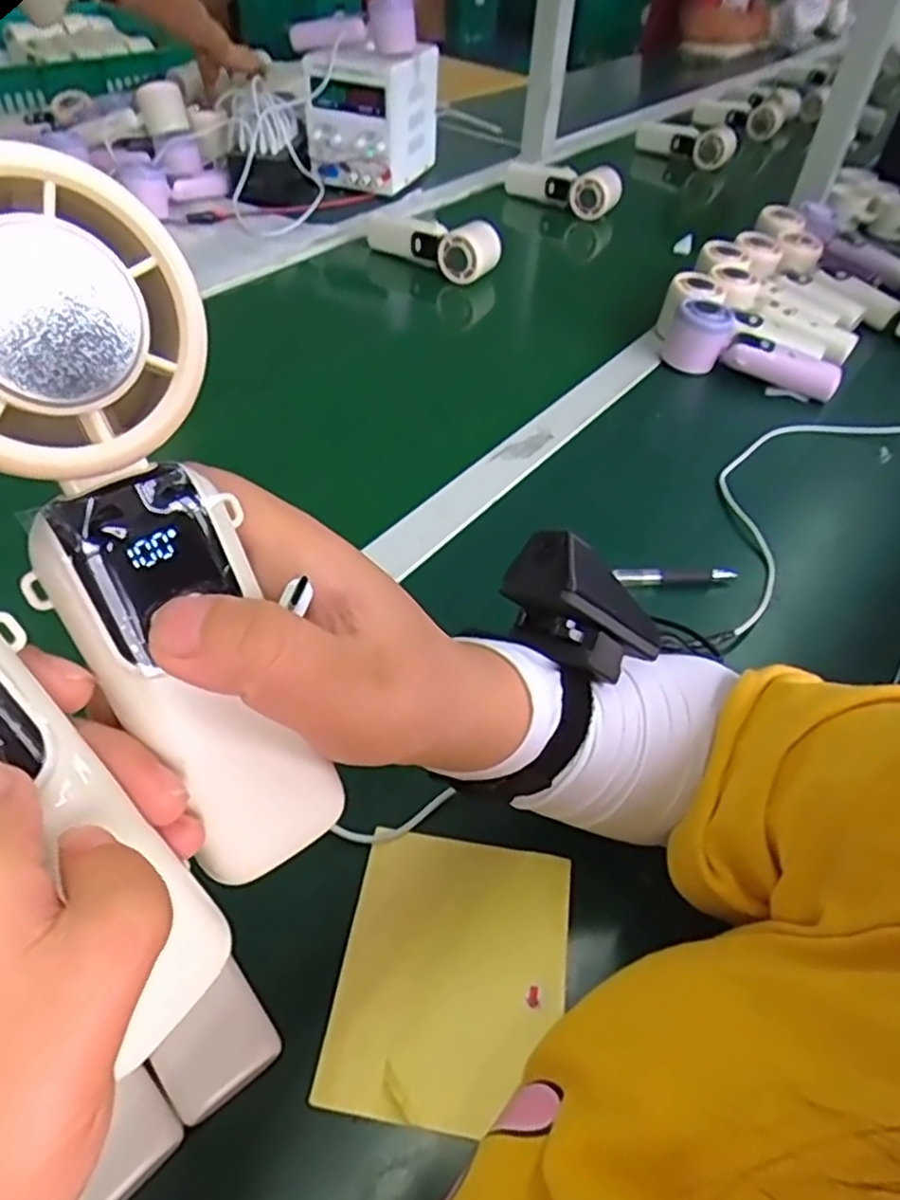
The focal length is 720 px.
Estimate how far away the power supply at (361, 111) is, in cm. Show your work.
Opposite edges: (370, 44), (371, 193)
Actual size ≈ 21.9 cm
Size in the image = √((371 − 370)² + (193 − 44)²) = 149 px
Distance = focal length × actual size ÷ size in the image = 720 × 21.9 ÷ 149 = 105.8 cm
